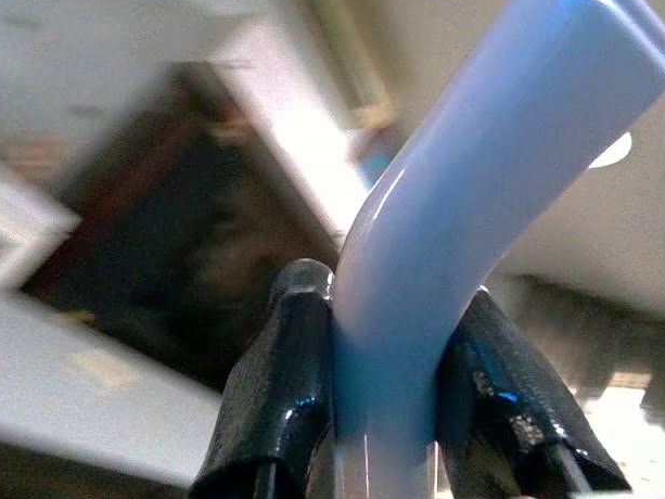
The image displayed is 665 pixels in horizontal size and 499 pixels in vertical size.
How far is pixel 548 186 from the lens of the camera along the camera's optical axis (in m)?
0.062

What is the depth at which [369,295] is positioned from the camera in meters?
0.067

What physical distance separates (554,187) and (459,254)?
0.016 meters

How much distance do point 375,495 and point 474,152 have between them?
0.213 ft

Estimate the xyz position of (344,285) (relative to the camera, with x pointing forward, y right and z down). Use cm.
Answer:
(6.9, 0.2, 0.6)

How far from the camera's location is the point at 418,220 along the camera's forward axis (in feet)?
0.210

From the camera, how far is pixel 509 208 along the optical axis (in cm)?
6.3

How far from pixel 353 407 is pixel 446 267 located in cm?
3.0

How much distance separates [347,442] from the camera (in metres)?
0.079

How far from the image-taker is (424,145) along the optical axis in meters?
0.062

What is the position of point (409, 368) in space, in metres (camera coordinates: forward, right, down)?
(0.072, 0.013, 0.019)

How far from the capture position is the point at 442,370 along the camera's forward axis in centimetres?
7.4

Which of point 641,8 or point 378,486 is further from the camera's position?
point 378,486

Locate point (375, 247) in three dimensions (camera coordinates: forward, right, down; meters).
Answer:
(0.066, 0.006, 0.000)

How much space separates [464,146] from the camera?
0.061 meters

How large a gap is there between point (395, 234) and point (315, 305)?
0.020 metres

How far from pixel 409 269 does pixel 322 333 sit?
18 millimetres

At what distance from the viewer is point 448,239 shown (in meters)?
0.064
